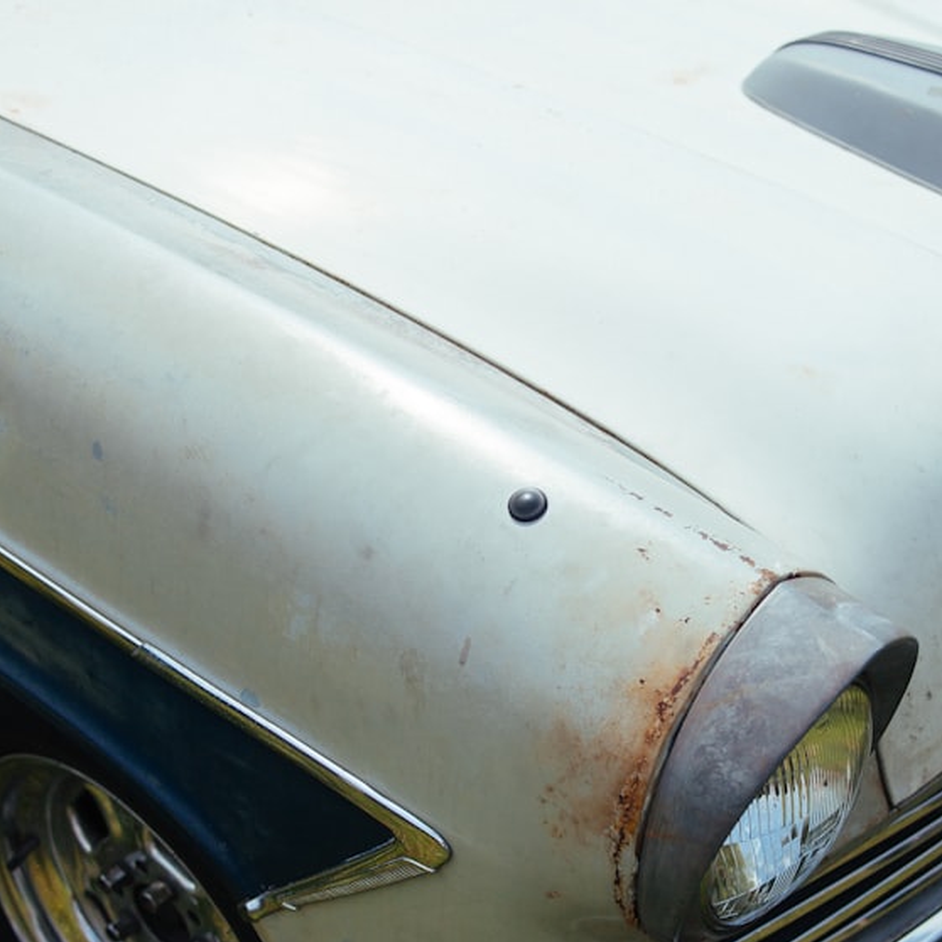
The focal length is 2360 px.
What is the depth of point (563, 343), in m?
1.827
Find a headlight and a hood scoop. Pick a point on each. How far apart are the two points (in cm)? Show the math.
Headlight: pixel (767, 760), depth ≈ 155.0 cm
Hood scoop: pixel (931, 110), depth ≈ 208.0 cm
Gap across the image ≈ 57.8 cm
Depth gap = 208.0 - 155.0 = 53.0 cm
Straight-line distance = sqrt(gap across the image^2 + depth gap^2) = sqrt(57.8^2 + 53.0^2) = 78.4 cm
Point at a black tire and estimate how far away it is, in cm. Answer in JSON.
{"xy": [119, 934], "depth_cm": 221.4}
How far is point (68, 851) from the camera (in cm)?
226.3
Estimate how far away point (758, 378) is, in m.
1.814
